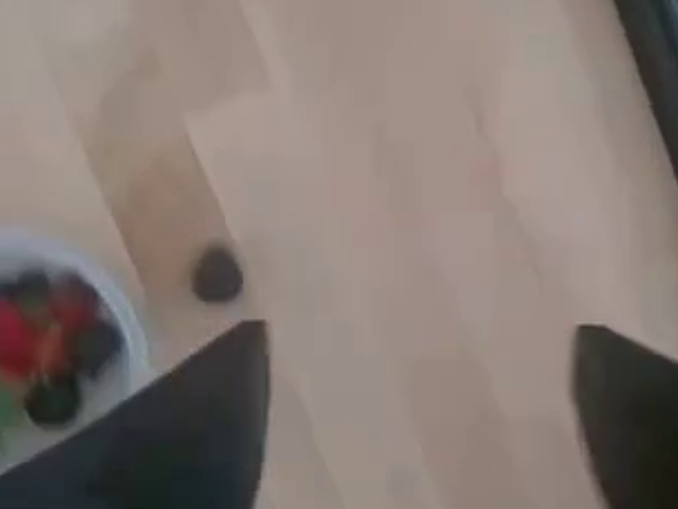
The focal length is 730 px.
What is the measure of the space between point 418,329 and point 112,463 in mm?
310

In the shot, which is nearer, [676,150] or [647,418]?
[647,418]

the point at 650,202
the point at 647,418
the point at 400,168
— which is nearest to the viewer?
the point at 647,418

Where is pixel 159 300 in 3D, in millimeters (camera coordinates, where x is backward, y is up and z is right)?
(-343, -22, -84)

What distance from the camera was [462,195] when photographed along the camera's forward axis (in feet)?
1.230

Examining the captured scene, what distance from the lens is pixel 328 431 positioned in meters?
0.361

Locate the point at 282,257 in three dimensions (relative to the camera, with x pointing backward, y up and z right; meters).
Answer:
(-0.355, -0.002, -0.027)

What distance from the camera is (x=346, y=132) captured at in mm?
361

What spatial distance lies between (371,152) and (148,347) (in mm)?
143

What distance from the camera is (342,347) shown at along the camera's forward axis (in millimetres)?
362

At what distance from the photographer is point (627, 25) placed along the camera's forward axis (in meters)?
0.394

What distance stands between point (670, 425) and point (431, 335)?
0.297 metres

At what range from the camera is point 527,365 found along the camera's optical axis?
0.384 meters

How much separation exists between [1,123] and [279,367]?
170mm

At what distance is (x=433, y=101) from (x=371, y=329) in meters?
0.120

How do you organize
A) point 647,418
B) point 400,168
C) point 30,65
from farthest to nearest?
point 400,168, point 30,65, point 647,418

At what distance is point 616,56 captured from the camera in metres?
0.393

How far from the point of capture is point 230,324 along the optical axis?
1.147 ft

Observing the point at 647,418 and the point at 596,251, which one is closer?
the point at 647,418

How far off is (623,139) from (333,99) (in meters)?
0.163

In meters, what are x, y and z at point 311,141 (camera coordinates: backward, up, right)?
(-0.358, 0.055, -0.013)

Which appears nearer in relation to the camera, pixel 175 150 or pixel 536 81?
pixel 175 150

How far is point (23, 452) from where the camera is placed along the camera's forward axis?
0.327 m
